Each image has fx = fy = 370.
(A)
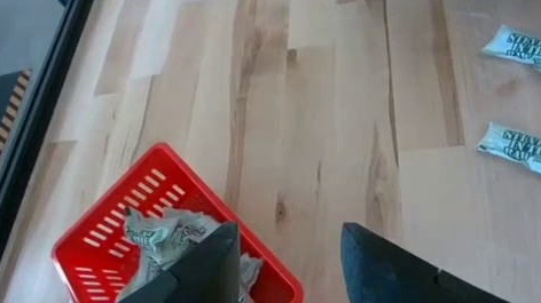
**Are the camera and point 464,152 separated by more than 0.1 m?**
Yes.

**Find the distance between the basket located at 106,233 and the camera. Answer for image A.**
I'd say 0.268 m.

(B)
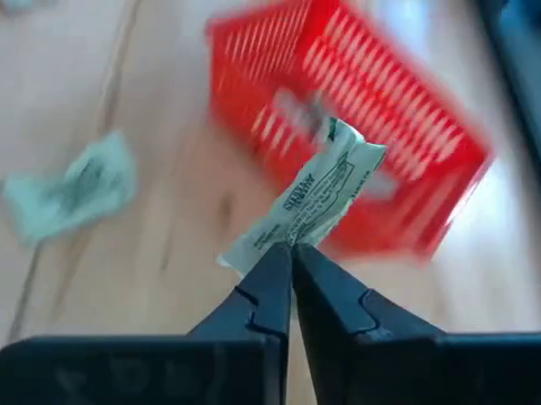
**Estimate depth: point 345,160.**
About 0.105 m.

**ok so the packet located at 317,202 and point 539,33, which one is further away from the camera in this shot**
I'd go with point 539,33.

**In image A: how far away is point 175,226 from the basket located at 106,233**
It's about 0.056 m.

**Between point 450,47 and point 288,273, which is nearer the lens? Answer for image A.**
The nearer one is point 288,273.

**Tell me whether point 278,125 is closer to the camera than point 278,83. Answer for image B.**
Yes.

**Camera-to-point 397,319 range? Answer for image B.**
Estimated at 0.063 m.

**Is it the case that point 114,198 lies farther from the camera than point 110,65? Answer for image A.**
No.

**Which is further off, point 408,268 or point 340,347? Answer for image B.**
Point 408,268 is the farther one.

